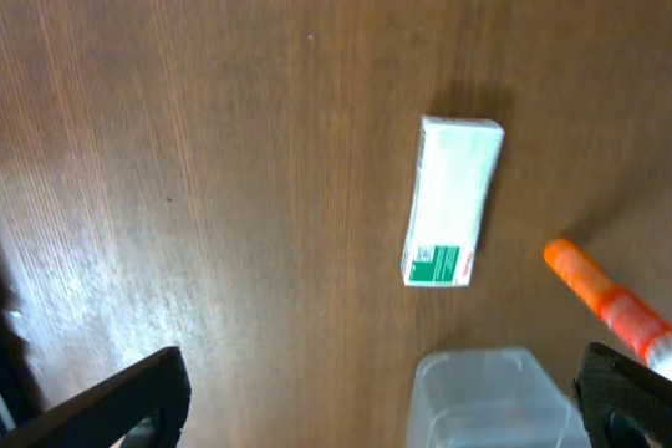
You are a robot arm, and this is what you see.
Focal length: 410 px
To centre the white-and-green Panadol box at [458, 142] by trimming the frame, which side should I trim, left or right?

left

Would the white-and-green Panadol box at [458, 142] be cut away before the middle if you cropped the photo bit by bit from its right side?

yes

